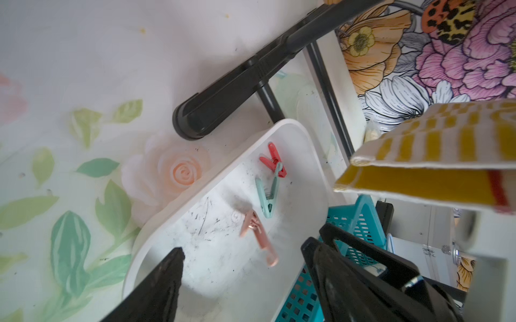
State whether the white tray at column 232, row 289 appears to the left or right of the gripper in the photo.
A: right
B: left
B
The teal basket at column 355, row 218 is where the green clothespin at column 267, row 198 has to end up. Which way does it move, left or right?
A: right
B: left
A
The teal basket at column 355, row 218 is the destination. Which way should the red clothespin at column 271, row 163 be pushed: left or right?
A: left
B: right
B
